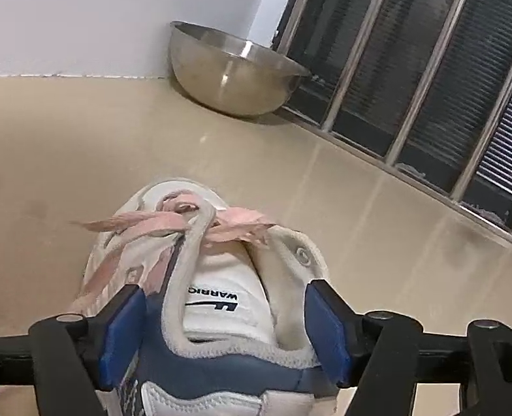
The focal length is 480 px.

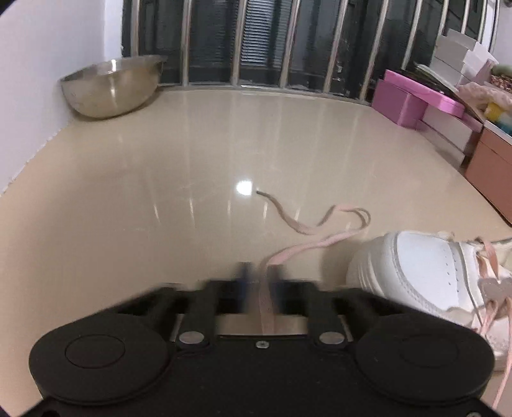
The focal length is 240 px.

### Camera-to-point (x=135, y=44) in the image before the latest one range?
69.3 cm

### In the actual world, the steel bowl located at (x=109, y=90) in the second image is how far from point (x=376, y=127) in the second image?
52.1 cm

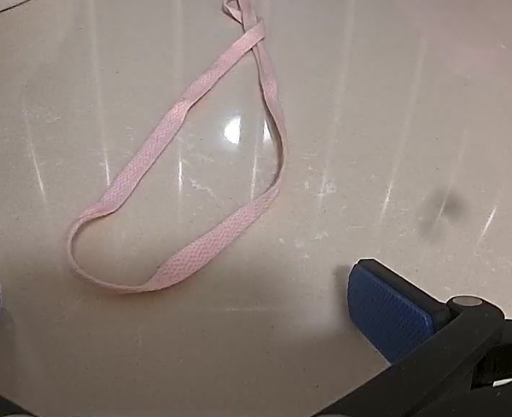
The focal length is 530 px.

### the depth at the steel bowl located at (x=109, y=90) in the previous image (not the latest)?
29.2 cm

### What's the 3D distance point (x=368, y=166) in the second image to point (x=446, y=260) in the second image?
21.4 cm

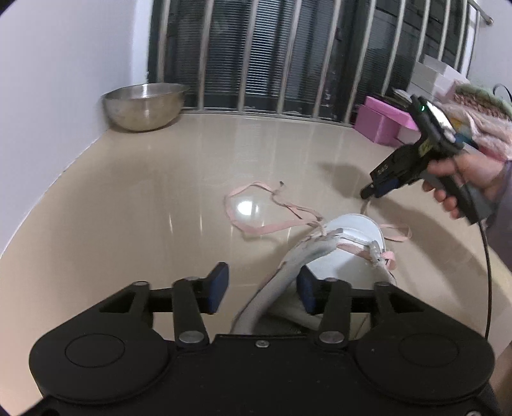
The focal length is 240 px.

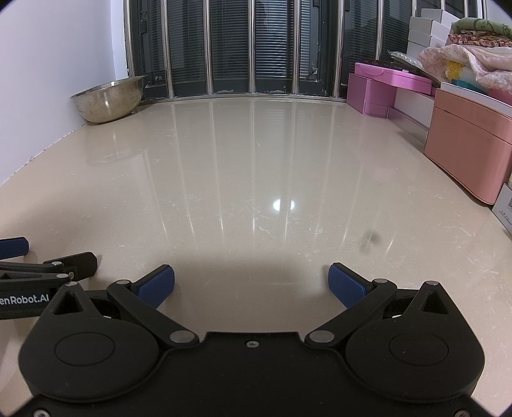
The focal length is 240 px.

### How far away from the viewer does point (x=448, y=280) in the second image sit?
10.1 cm

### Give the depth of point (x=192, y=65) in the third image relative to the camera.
23.8 cm

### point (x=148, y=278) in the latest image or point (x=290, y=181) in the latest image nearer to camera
point (x=148, y=278) in the latest image

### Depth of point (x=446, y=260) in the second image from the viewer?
11.0 cm

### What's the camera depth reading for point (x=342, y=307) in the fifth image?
12.4 cm

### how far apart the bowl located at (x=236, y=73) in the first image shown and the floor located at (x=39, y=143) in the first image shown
39.8 cm

